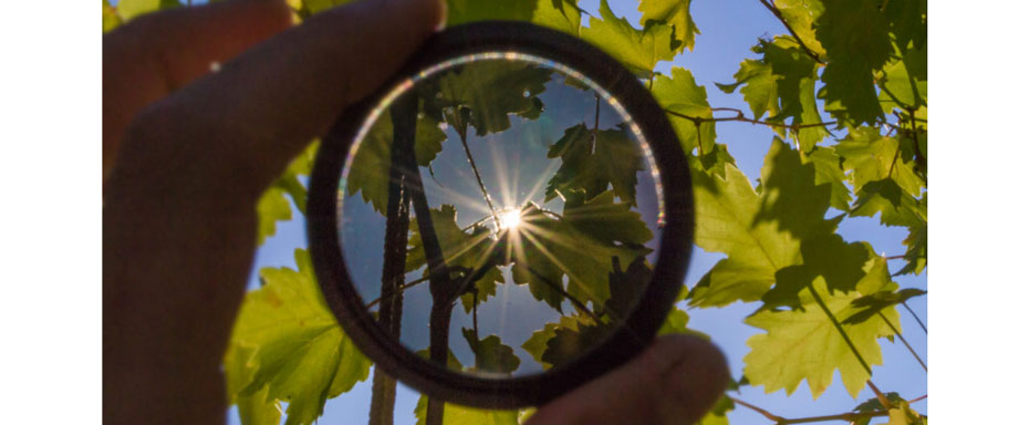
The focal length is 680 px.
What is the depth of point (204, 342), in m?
0.087
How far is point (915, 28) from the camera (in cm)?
16.5
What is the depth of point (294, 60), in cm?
9.2
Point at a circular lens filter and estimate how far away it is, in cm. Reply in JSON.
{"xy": [500, 218], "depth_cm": 12.3}
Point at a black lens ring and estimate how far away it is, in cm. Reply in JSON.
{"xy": [552, 376], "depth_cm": 11.0}
